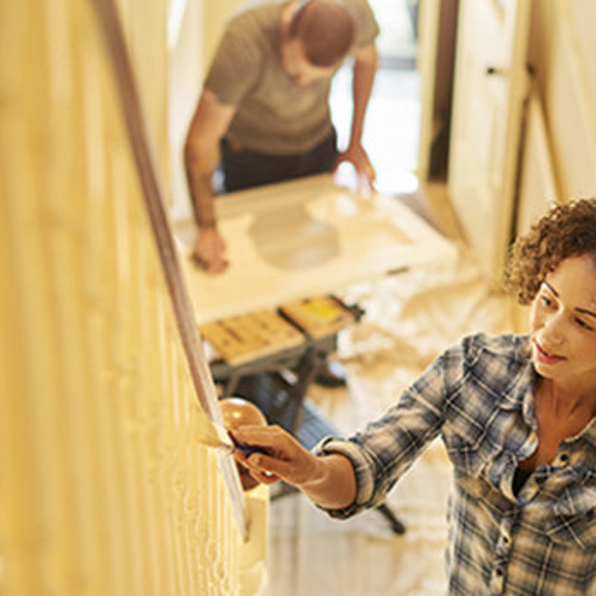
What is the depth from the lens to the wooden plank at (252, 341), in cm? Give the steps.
Edges: (199, 327), (305, 338)
Physical size across the view ~ 35.4 cm
Size in the image = sqrt((305 - 199)**2 + (338 - 327)**2) = 107 px
Focal length ~ 890 px
Depth = focal length * physical size / size in the image = 890 * 35.4 / 107 = 294.4 cm
